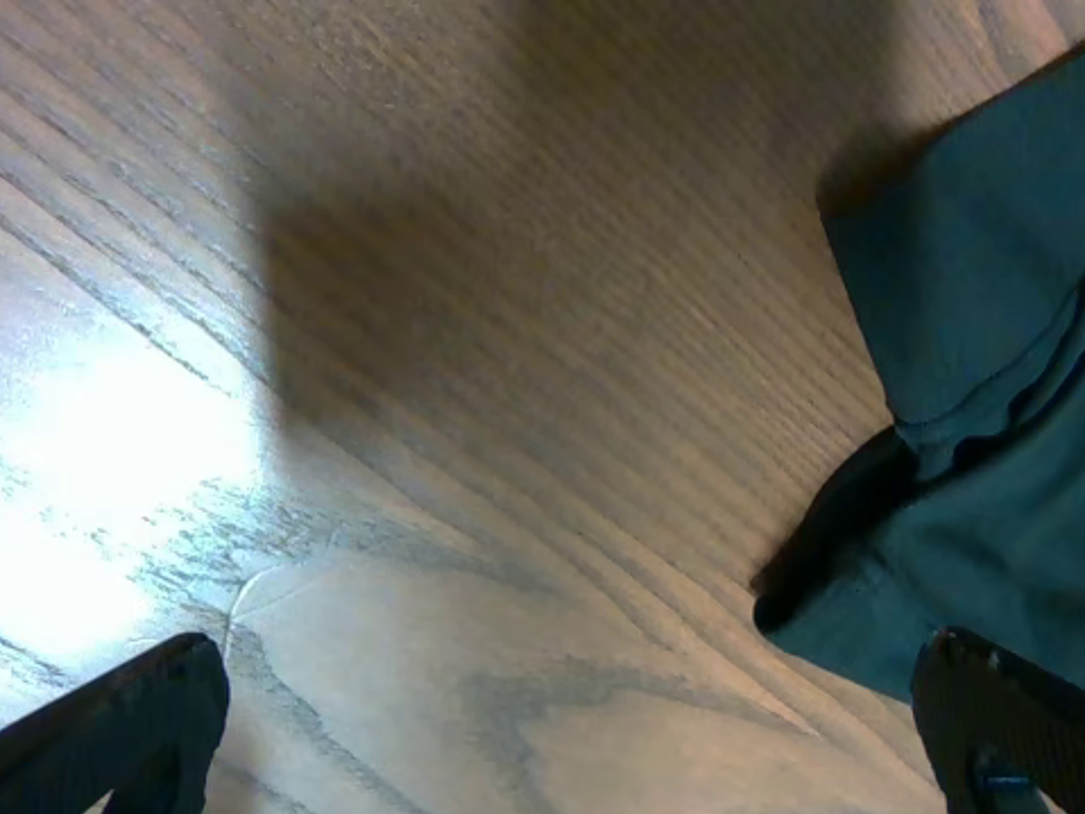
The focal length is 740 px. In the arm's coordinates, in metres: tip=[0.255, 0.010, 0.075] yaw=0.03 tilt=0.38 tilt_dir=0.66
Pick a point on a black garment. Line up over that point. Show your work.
Black garment: at (1061, 513)
Going straight down, the gripper lands at: (455, 469)
Offset right in the picture ≈ 0.185 m
Offset up in the picture ≈ -0.028 m
Picture right, in the arm's axes = (cos(yaw), sin(yaw)) = (cos(0.03), sin(0.03)) = (1.000, 0.030)
Picture up, in the arm's axes = (-sin(yaw), cos(yaw)) = (-0.030, 1.000)
Move = offset right * picture right + offset up * picture up = 0.185 * (1.000, 0.030) + (-0.028) * (-0.030, 1.000) = (0.186, -0.022) m
New position = tip + move = (0.255, 0.010) + (0.186, -0.022) = (0.441, -0.012) m
Distance to move = sqrt(0.186^2 + (-0.022)^2) = 0.187 m
Already lined up (within 0.02 m)? 0.187 >= 0.02, so no
